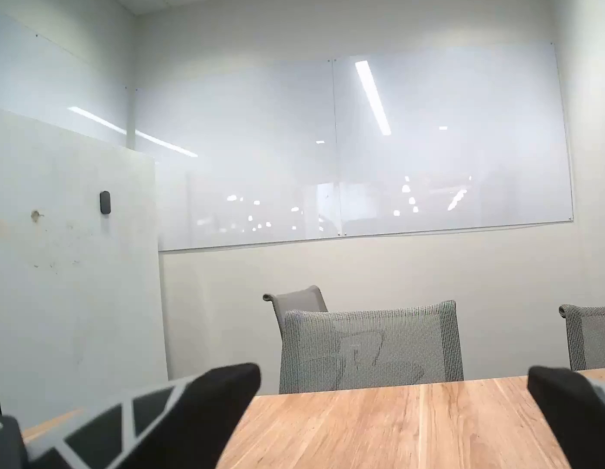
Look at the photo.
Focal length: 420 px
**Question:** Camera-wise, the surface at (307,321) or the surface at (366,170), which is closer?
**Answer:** the surface at (307,321)

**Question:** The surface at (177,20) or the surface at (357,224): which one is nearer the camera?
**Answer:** the surface at (357,224)

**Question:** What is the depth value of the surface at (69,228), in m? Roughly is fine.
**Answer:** 2.2m

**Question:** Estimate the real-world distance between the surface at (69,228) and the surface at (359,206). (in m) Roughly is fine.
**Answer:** 1.6m

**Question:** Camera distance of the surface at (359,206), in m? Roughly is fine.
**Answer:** 2.7m

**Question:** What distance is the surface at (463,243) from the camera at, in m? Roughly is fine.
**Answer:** 2.5m

